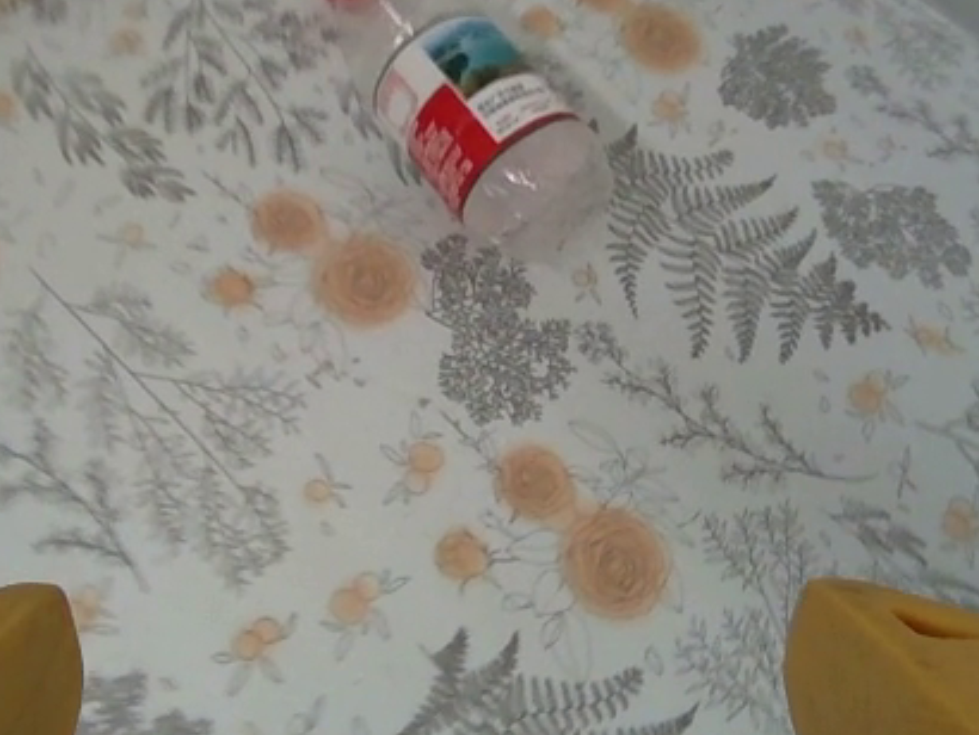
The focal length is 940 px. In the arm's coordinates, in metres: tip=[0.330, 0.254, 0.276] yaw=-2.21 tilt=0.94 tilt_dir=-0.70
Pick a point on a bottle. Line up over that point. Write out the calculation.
Bottle: at (462, 113)
Going straight down, the gripper lands at: (369, 730)
Offset right in the image ≈ 0.027 m
Offset up in the image ≈ 0.206 m
Image right, in the arm's axes = (cos(yaw), sin(yaw)) = (cos(-2.21), sin(-2.21)) = (-0.597, -0.803)
Image up, in the arm's axes = (-sin(yaw), cos(yaw)) = (0.803, -0.597)
Move = offset right × image right + offset up × image up = 0.027 × (-0.597, -0.803) + 0.206 × (0.803, -0.597) = (0.149, -0.145) m
New position = tip + move = (0.330, 0.254) + (0.149, -0.145) = (0.479, 0.109) m
Length of the move = √(0.149² + (-0.145)²) = 0.208 m
Already lined up (within 0.02 m)? 0.208 ≥ 0.02, so no
